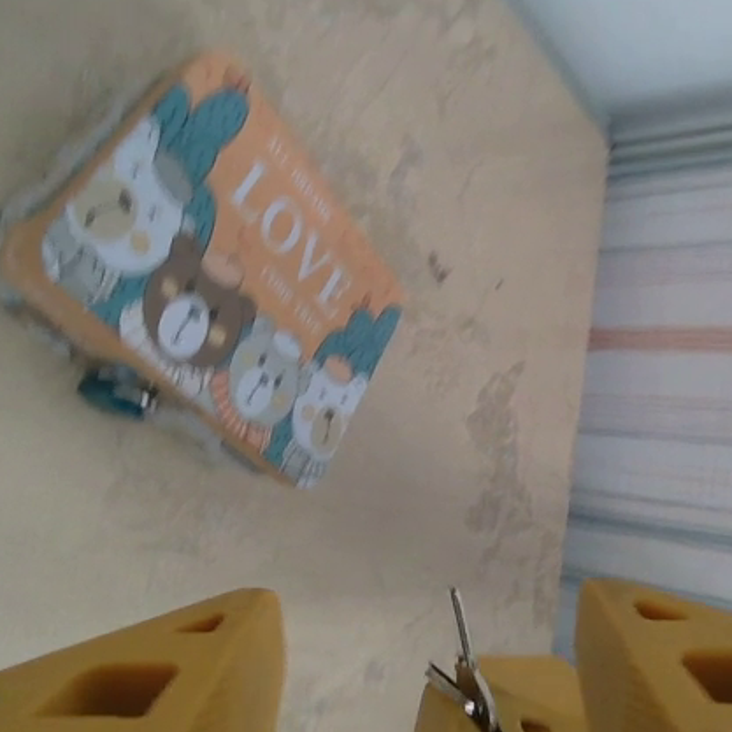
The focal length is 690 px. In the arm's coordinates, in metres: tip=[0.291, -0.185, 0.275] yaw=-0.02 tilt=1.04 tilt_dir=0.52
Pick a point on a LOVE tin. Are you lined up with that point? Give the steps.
LOVE tin: at (216, 269)
Where the gripper would land, going straight down: left of the picture
Error right in the picture ≈ 0.115 m
Error up in the picture ≈ 0.074 m
Picture right, in the arm's axes = (cos(yaw), sin(yaw)) = (cos(-0.02), sin(-0.02)) = (1.000, -0.020)
Picture up, in the arm's axes = (-sin(yaw), cos(yaw)) = (0.020, 1.000)
Move = error right × picture right + error up × picture up = 0.115 × (1.000, -0.020) + 0.074 × (0.020, 1.000) = (0.116, 0.072) m
Target = tip + move = (0.291, -0.185) + (0.116, 0.072) = (0.407, -0.113) m
Distance to move = √(0.116² + 0.072²) = 0.137 m
Lined up (within 0.02 m)? 0.137 ≥ 0.02, so no
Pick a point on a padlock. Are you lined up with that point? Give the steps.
Padlock: at (118, 395)
Where the gripper would land, going straight down: left of the picture
Error right in the picture ≈ 0.098 m
Error up in the picture ≈ 0.020 m
Picture right, in the arm's axes = (cos(yaw), sin(yaw)) = (cos(-0.02), sin(-0.02)) = (1.000, -0.020)
Picture up, in the arm's axes = (-sin(yaw), cos(yaw)) = (0.020, 1.000)
Move = error right × picture right + error up × picture up = 0.098 × (1.000, -0.020) + 0.020 × (0.020, 1.000) = (0.098, 0.018) m
Target = tip + move = (0.291, -0.185) + (0.098, 0.018) = (0.389, -0.167) m
Distance to move = √(0.098² + 0.018²) = 0.100 m
Lined up (within 0.02 m)? 0.100 ≥ 0.02, so no
